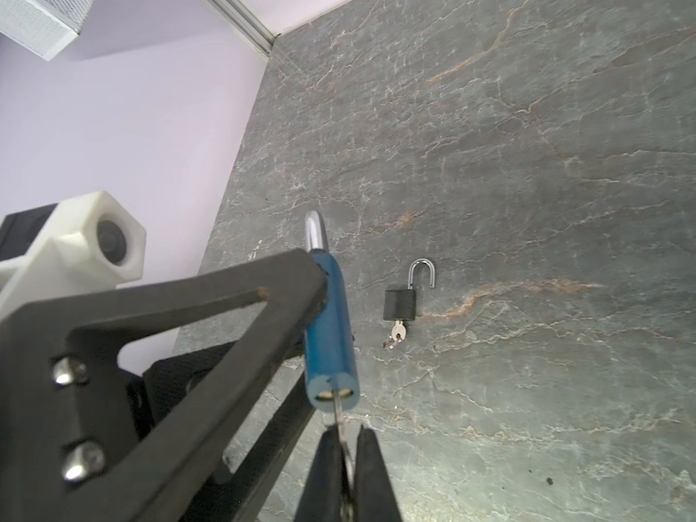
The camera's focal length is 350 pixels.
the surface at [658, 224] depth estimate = 10 in
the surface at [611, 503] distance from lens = 9 in
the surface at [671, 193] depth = 10 in
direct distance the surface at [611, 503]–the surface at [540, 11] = 16 in
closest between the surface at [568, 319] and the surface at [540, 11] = the surface at [568, 319]
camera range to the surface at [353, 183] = 18 in
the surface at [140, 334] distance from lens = 4 in
